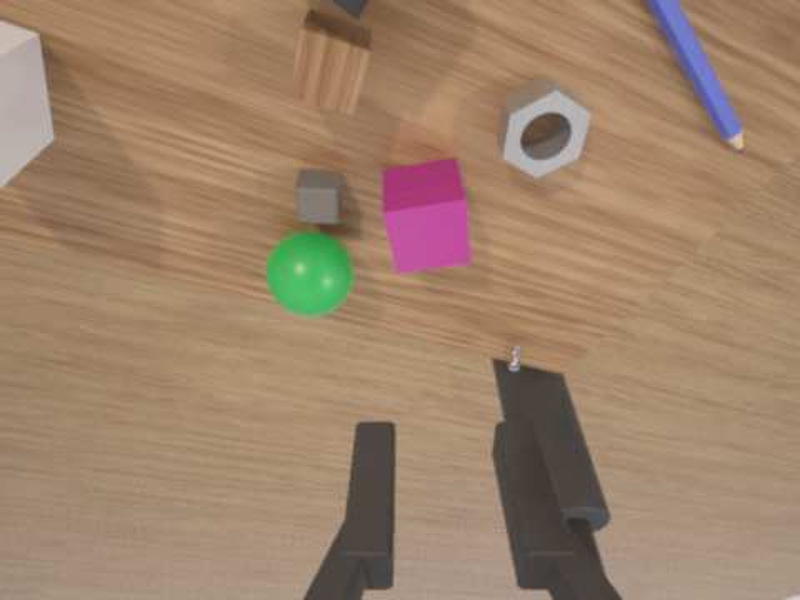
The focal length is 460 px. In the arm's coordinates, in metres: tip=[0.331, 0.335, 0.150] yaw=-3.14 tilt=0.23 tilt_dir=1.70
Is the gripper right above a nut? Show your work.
Nut: pixel (552, 144)
Where the gripper would land: (423, 231)
Error right in the picture ≈ 0.057 m
Error up in the picture ≈ 0.025 m
Picture right, in the arm's axes = (cos(yaw), sin(yaw)) = (cos(-3.14), sin(-3.14)) = (-1.000, -0.002)
Picture up, in the arm's axes = (-sin(yaw), cos(yaw)) = (0.002, -1.000)
Move = error right × picture right + error up × picture up = 0.057 × (-1.000, -0.002) + 0.025 × (0.002, -1.000) = (-0.057, -0.025) m
Target = tip + move = (0.331, 0.335) + (-0.057, -0.025) = (0.274, 0.310) m
Distance to move = √((-0.057)² + (-0.025)²) = 0.062 m
Lined up (within 0.02 m)? 0.062 ≥ 0.02, so no
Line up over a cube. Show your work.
Cube: pixel (425, 215)
Where the gripper would land: (423, 231)
Error right in the picture ≈ 0.001 m
Error up in the picture ≈ 0.008 m
Picture right, in the arm's axes = (cos(yaw), sin(yaw)) = (cos(-3.14), sin(-3.14)) = (-1.000, -0.002)
Picture up, in the arm's axes = (-sin(yaw), cos(yaw)) = (0.002, -1.000)
Move = error right × picture right + error up × picture up = 0.001 × (-1.000, -0.002) + 0.008 × (0.002, -1.000) = (-0.001, -0.008) m
Target = tip + move = (0.331, 0.335) + (-0.001, -0.008) = (0.330, 0.327) m
Distance to move = √((-0.001)² + (-0.008)²) = 0.008 m
Lined up to begin with (within 0.02 m)? 0.008 < 0.02, so yes
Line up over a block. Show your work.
Block: pixel (317, 195)
Where the gripper would land: (423, 231)
Error right in the picture ≈ -0.046 m
Error up in the picture ≈ 0.008 m
Picture right, in the arm's axes = (cos(yaw), sin(yaw)) = (cos(-3.14), sin(-3.14)) = (-1.000, -0.002)
Picture up, in the arm's axes = (-sin(yaw), cos(yaw)) = (0.002, -1.000)
Move = error right × picture right + error up × picture up = -0.046 × (-1.000, -0.002) + 0.008 × (0.002, -1.000) = (0.046, -0.008) m
Target = tip + move = (0.331, 0.335) + (0.046, -0.008) = (0.377, 0.327) m
Distance to move = √(0.046² + (-0.008)²) = 0.047 m
Lined up to begin with (within 0.02 m)? 0.047 ≥ 0.02, so no
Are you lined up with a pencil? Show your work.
Pencil: pixel (697, 69)
Where the gripper would land: (423, 231)
Error right in the picture ≈ 0.107 m
Error up in the picture ≈ 0.054 m
Picture right, in the arm's axes = (cos(yaw), sin(yaw)) = (cos(-3.14), sin(-3.14)) = (-1.000, -0.002)
Picture up, in the arm's axes = (-sin(yaw), cos(yaw)) = (0.002, -1.000)
Move = error right × picture right + error up × picture up = 0.107 × (-1.000, -0.002) + 0.054 × (0.002, -1.000) = (-0.107, -0.054) m
Target = tip + move = (0.331, 0.335) + (-0.107, -0.054) = (0.224, 0.281) m
Distance to move = √((-0.107)² + (-0.054)²) = 0.120 m
Lined up (within 0.02 m)? 0.120 ≥ 0.02, so no
